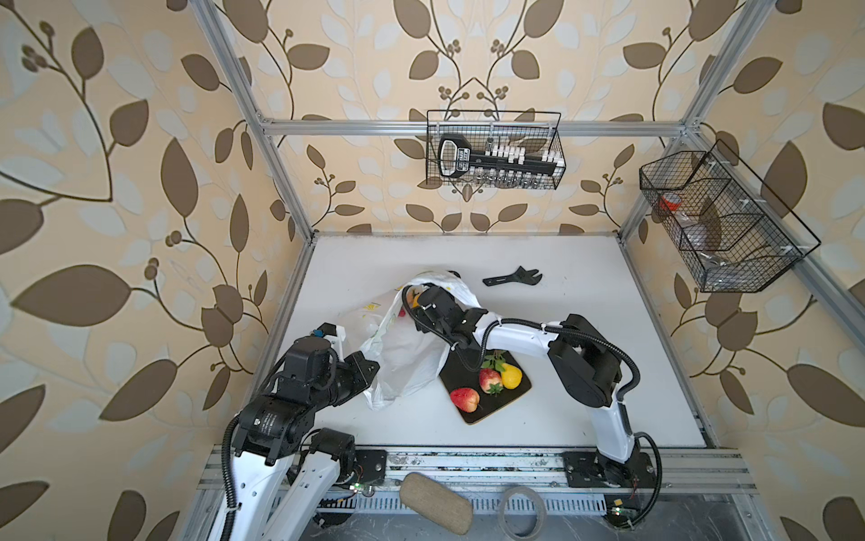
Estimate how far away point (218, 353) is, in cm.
80.4
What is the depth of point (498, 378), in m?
0.844
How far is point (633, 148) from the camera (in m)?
1.000
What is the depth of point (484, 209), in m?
1.180
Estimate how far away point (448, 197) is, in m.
1.144
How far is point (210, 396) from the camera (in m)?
0.766
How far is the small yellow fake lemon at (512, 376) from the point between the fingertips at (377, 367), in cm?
34.9
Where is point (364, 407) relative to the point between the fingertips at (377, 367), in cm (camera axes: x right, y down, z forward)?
-1.2, 5.8, -6.4
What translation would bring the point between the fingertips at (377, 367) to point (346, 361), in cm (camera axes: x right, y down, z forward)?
-3.8, -3.7, -9.2
